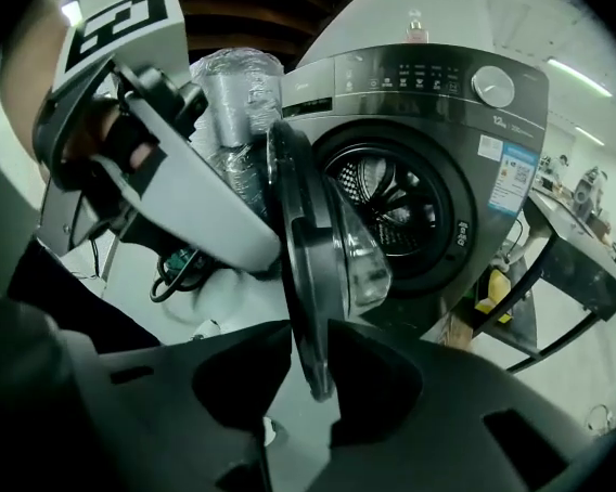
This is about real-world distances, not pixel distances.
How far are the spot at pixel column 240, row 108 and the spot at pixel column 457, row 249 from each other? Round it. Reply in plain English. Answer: Around 82 centimeters.
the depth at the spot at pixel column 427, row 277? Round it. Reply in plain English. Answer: Close to 36 centimeters.
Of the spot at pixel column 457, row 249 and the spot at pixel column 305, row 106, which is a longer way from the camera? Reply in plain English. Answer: The spot at pixel column 305, row 106.
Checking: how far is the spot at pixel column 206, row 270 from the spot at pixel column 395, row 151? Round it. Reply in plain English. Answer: About 113 centimeters apart.
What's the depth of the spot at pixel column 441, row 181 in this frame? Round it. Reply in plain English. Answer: Roughly 23 centimeters from the viewpoint.
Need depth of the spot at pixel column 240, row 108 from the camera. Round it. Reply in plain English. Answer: About 49 centimeters.
